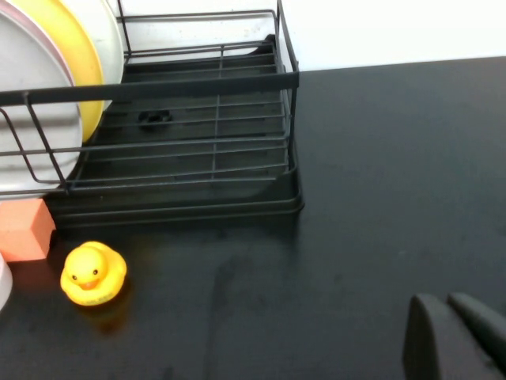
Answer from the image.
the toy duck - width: 0.05 m
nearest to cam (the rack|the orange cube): The orange cube
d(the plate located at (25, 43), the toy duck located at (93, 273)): 0.20 m
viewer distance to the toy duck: 0.35 m
